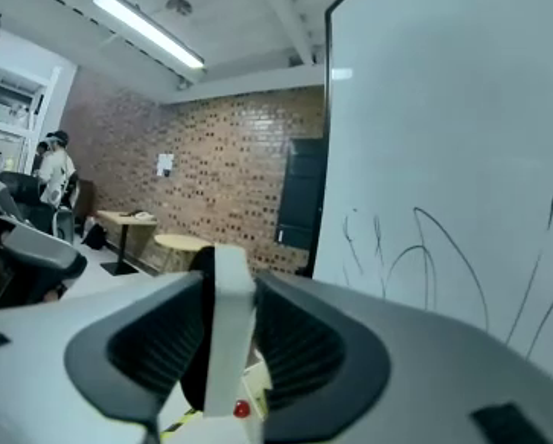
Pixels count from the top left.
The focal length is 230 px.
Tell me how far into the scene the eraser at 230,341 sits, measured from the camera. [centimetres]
12.0

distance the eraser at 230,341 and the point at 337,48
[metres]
0.482

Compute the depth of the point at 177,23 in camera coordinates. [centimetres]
159.5

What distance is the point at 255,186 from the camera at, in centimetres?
230.8

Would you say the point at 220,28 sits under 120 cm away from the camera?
nope

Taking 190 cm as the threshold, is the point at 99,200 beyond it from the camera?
yep

